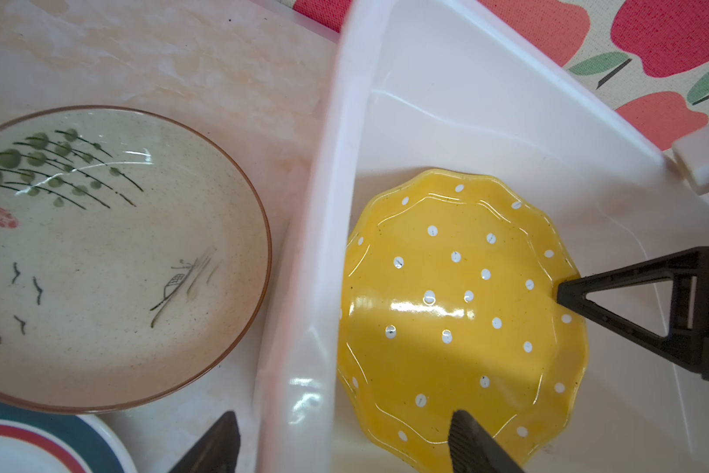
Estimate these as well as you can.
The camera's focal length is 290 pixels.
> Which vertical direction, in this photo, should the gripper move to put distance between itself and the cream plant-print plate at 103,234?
down
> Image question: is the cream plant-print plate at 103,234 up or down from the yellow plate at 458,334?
up
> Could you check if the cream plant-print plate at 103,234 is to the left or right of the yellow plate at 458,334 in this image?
left
